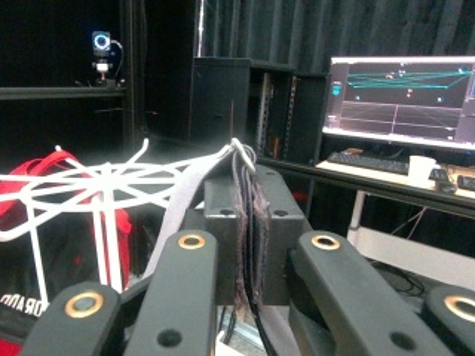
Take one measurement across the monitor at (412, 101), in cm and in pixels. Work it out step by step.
Real size ≈ 34.4 cm
Endpoints: (412, 57), (412, 143)
Apparent size = 143 − 57 = 86 px
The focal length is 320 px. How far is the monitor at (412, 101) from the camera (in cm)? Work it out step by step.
Depth = focal length × real size / apparent size = 320 × 34.4 / 86 = 128.0 cm
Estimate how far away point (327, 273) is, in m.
0.06
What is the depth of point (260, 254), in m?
0.08
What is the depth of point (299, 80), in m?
1.89
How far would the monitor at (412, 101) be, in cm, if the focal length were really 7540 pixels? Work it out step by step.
Depth = focal length × real size / apparent size = 7540 × 34.4 / 86 = 3016.0 cm
